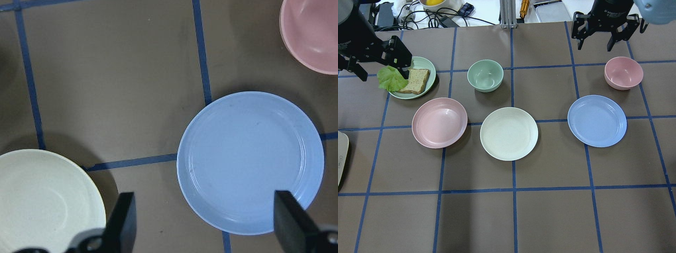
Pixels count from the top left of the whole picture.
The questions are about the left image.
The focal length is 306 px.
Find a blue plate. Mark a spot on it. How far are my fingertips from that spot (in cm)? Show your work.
Where the fingertips would meet: pixel (204, 207), depth: about 16.0 cm
Blue plate: pixel (251, 162), depth: about 46.0 cm
Forward = object depth - fingertip depth = 46.0 - 16.0 = 30.0 cm
Right of the fingertips: about 9.1 cm
Down from the fingertips: about 4.6 cm
Straight-line distance = sqrt(forward^2 + right^2 + down^2) = sqrt(30.0^2 + 9.1^2 + 4.6^2) = 31.7 cm
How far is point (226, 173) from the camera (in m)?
0.46
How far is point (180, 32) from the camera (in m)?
0.45
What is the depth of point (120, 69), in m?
0.46
